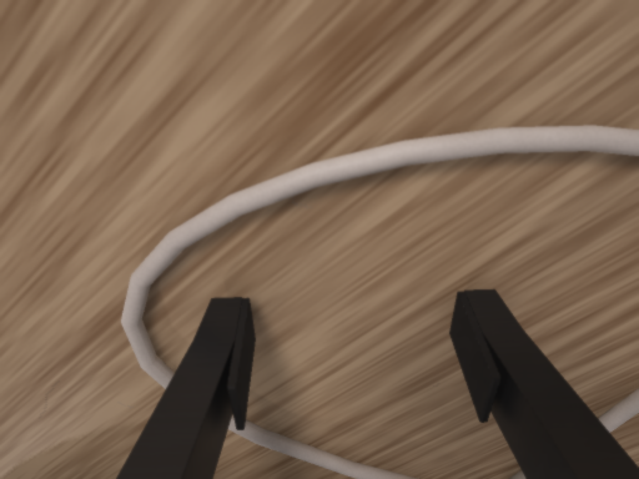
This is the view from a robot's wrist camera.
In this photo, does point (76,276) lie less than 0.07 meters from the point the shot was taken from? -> nope
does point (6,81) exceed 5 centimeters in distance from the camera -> yep
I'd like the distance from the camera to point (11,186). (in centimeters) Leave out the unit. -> 11.6
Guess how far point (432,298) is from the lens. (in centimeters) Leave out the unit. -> 14.0
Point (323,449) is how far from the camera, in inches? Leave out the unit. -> 7.3
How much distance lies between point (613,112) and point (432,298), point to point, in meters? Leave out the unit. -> 0.067
